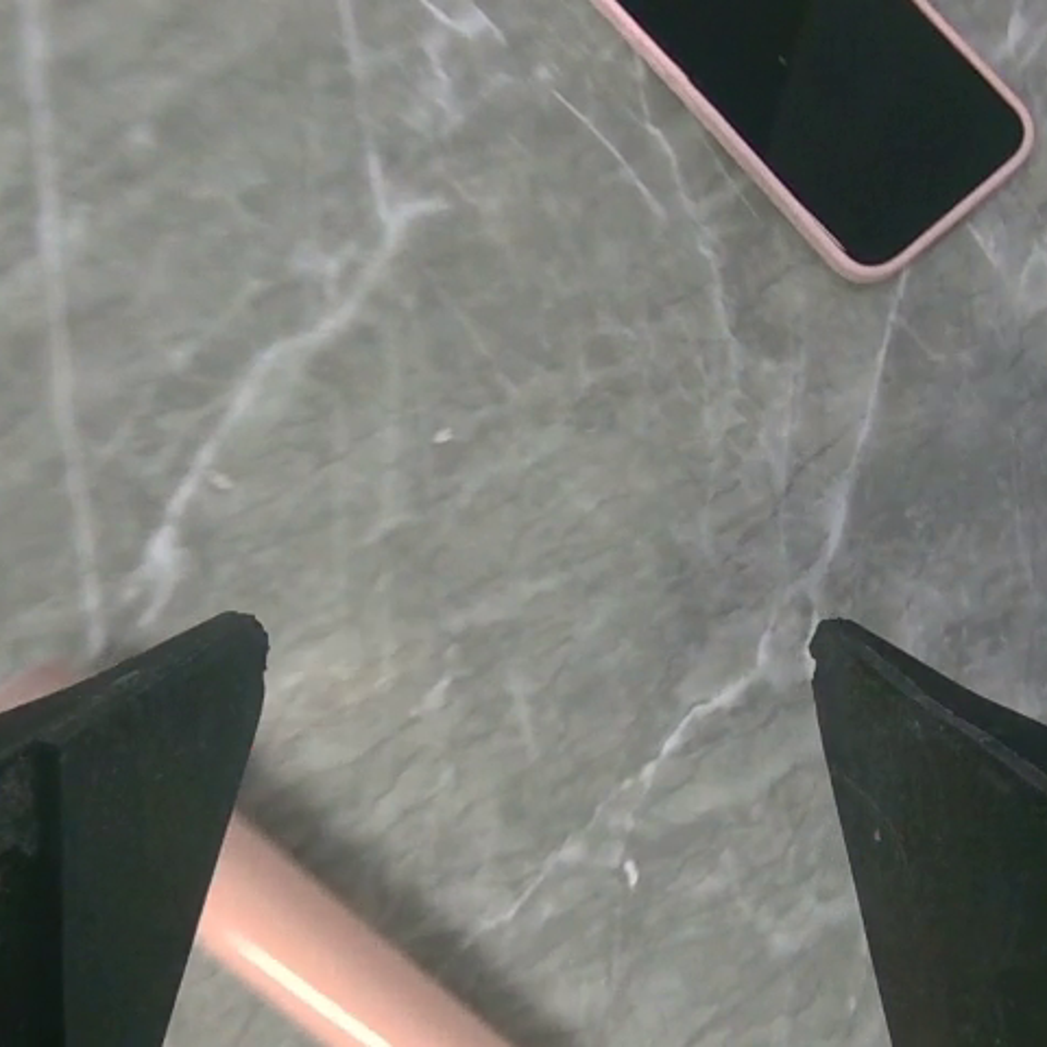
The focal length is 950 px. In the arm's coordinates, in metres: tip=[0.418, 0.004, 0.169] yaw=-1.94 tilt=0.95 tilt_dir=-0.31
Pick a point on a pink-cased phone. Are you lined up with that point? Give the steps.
Pink-cased phone: at (816, 110)
Where the gripper would land if lowered straight down: (597, 616)
Error right in the picture: about 0.072 m
Error up in the picture: about 0.159 m
Picture right, in the arm's axes = (cos(yaw), sin(yaw)) = (cos(-1.94), sin(-1.94)) = (-0.361, -0.933)
Picture up, in the arm's axes = (-sin(yaw), cos(yaw)) = (0.933, -0.361)
Move = error right * picture right + error up * picture up = 0.072 * (-0.361, -0.933) + 0.159 * (0.933, -0.361) = (0.122, -0.125) m
New position = tip + move = (0.418, 0.004) + (0.122, -0.125) = (0.540, -0.121) m
Length of the move = sqrt(0.122^2 + (-0.125)^2) = 0.175 m
Lined up (within 0.02 m)? 0.175 >= 0.02, so no
